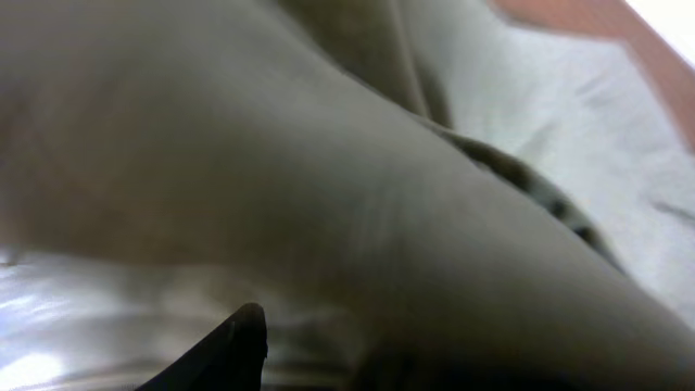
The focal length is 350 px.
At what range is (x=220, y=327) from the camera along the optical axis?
0.249 ft

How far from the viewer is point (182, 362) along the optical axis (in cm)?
6.2

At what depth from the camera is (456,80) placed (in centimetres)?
20.3

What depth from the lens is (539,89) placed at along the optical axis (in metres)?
0.23

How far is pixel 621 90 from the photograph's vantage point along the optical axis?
0.27 meters

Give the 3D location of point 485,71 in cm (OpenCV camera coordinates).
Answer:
(8.1, -7.5, 21.2)

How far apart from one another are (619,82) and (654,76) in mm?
53

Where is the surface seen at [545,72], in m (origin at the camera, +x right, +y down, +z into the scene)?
(0.130, -0.083, 0.234)

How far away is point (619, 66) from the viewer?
0.27 meters

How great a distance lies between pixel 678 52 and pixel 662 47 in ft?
0.08

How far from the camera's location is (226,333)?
0.238 feet

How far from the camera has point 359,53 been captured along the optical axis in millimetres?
176

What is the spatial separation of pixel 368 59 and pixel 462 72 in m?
0.06

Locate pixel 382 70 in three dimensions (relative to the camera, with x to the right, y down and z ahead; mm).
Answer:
(16, -65, 181)

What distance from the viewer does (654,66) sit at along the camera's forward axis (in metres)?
0.29
